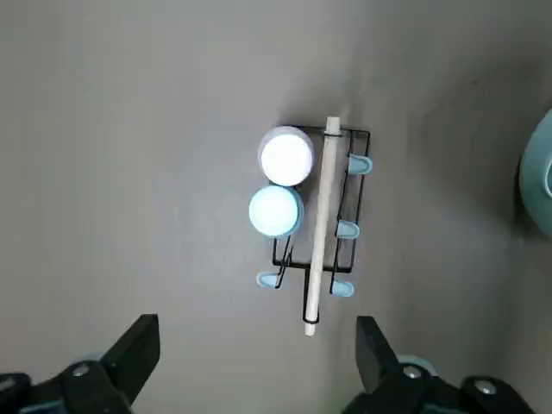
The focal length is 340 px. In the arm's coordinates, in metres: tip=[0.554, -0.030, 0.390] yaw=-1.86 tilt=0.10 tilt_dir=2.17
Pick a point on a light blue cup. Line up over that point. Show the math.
Light blue cup: at (277, 207)
Going straight down, the gripper lands at: (286, 215)
Error right in the picture ≈ -0.011 m
Error up in the picture ≈ 0.009 m
Picture right, in the arm's axes = (cos(yaw), sin(yaw)) = (cos(-1.86), sin(-1.86)) = (-0.285, -0.958)
Picture up, in the arm's axes = (-sin(yaw), cos(yaw)) = (0.958, -0.285)
Move = error right × picture right + error up × picture up = -0.011 × (-0.285, -0.958) + 0.009 × (0.958, -0.285) = (0.012, 0.008) m
New position = tip + move = (0.554, -0.030) + (0.012, 0.008) = (0.566, -0.022) m
Distance to move = √(0.012² + 0.008²) = 0.014 m
Lined up before moving (within 0.02 m)? 0.014 < 0.02, so yes
